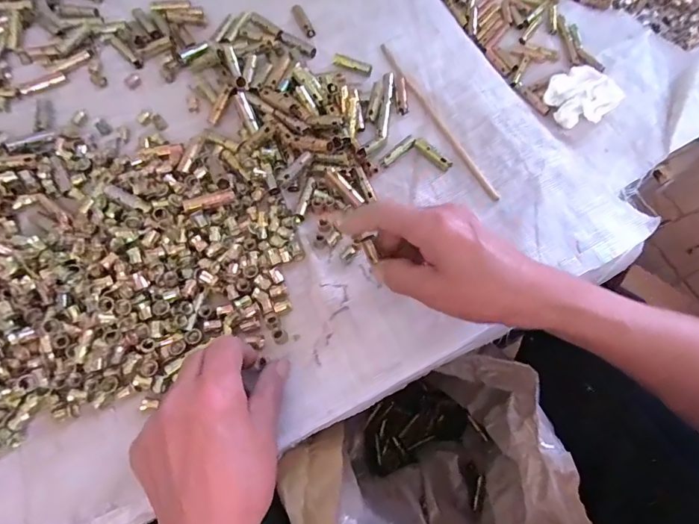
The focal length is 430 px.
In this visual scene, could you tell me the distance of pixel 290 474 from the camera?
35.1 cm

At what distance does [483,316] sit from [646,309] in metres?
0.105

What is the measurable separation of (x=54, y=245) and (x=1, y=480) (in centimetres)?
17.0

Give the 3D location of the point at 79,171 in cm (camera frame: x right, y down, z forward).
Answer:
(-23.9, -8.1, 41.7)

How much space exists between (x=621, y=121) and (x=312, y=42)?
13.06 inches

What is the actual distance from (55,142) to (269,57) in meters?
0.215

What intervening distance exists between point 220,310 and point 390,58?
312 mm

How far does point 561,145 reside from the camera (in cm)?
40.6

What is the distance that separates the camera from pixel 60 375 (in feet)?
1.109

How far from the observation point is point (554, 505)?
33.3 centimetres

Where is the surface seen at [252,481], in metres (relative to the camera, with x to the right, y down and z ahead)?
(-0.056, 0.129, 0.263)

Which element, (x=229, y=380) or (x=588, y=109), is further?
(x=588, y=109)

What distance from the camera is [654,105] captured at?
0.404m

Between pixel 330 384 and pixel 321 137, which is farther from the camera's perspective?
pixel 321 137

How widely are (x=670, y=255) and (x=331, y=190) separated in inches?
35.54

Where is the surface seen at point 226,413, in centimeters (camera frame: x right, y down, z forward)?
(-7.2, 9.1, 26.9)

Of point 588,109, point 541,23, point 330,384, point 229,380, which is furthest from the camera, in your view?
point 541,23

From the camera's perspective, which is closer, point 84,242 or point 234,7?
point 84,242

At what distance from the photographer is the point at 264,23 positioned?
0.482 meters

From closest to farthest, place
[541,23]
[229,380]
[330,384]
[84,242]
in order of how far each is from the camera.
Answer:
[229,380], [330,384], [84,242], [541,23]

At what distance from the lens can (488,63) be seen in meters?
0.460

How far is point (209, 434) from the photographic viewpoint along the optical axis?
0.854ft

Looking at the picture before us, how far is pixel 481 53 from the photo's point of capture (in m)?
0.466
